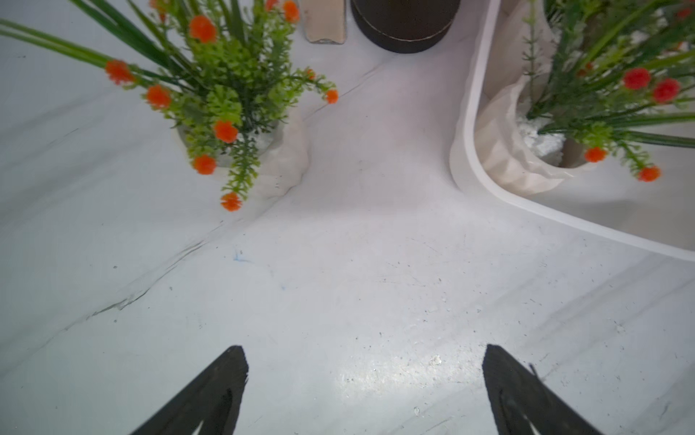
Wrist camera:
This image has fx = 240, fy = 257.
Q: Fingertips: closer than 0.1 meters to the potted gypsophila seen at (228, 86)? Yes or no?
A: no
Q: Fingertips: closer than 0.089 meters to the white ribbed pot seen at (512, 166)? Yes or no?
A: no
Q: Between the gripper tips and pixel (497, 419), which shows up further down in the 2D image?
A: pixel (497, 419)
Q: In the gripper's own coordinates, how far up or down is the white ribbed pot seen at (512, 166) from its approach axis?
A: 0.034 meters up
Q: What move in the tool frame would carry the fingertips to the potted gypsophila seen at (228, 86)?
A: 0.063 meters left, 0.088 meters up and 0.071 meters forward
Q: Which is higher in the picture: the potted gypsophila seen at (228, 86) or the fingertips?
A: the potted gypsophila seen at (228, 86)
